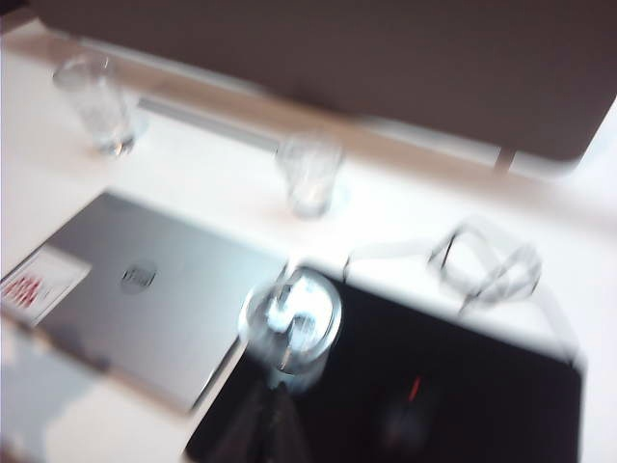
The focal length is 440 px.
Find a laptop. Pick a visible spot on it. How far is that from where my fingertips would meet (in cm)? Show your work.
Where the fingertips would meet: at (273, 400), depth ~ 9.6 cm
Laptop: at (147, 293), depth ~ 55.9 cm
Ahead = object depth - fingertip depth = 55.9 - 9.6 = 46.3 cm
Right of the fingertips ~ -20.3 cm
Down from the fingertips ~ 4.4 cm
Distance = sqrt(ahead**2 + right**2 + down**2) = sqrt(46.3**2 + (-20.3)**2 + 4.4**2) = 50.7 cm
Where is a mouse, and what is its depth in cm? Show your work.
Pixel: (408, 410)
Opposite edges: (379, 413), (431, 424)
Size in pixels = sqrt((431 - 379)**2 + (424 - 413)**2) = 53 px
True size ~ 5.3 cm
Depth = focal length * true size / size in pixels = 440 * 5.3 / 53 = 44.0 cm
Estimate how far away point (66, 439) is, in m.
0.462
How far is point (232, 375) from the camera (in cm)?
50.1
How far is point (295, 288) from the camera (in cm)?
43.2
